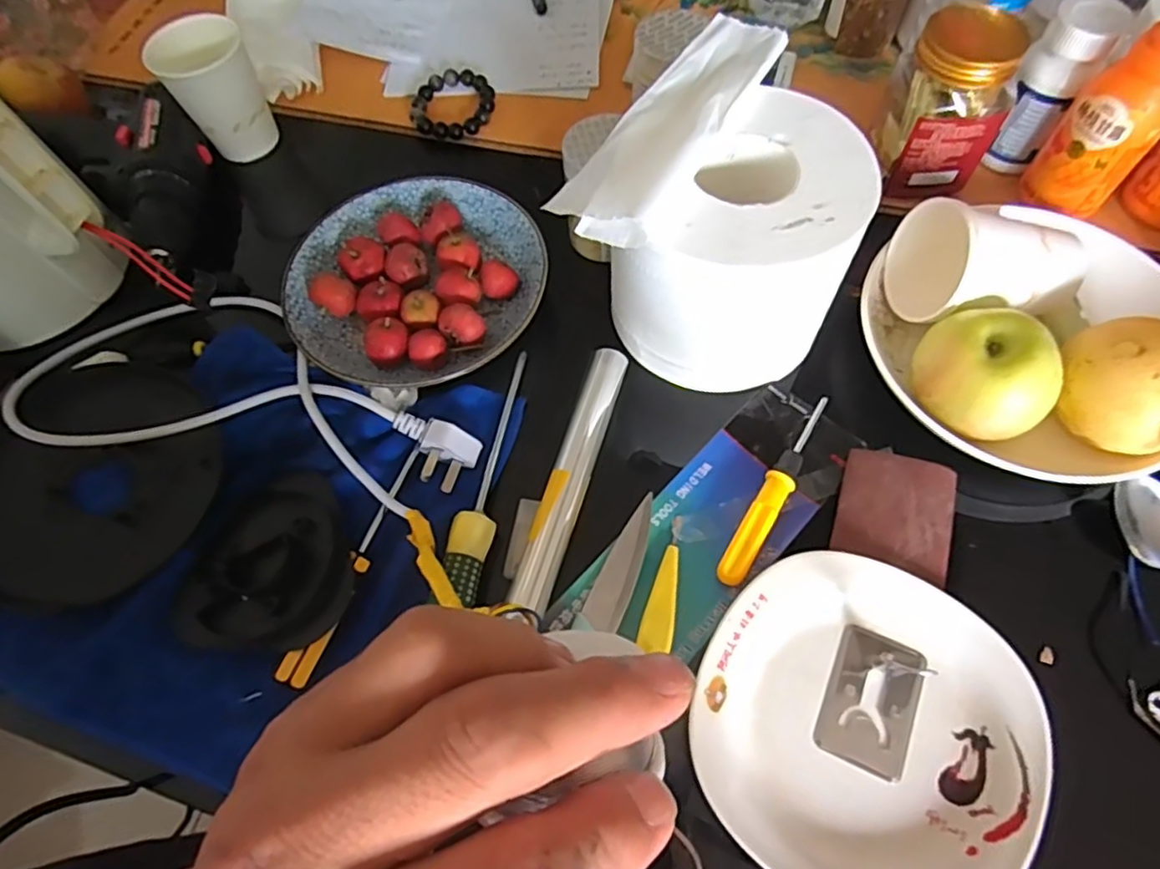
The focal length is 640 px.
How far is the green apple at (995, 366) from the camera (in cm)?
37.3
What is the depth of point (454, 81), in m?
0.54
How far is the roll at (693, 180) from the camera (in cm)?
39.3
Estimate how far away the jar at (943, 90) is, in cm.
44.8
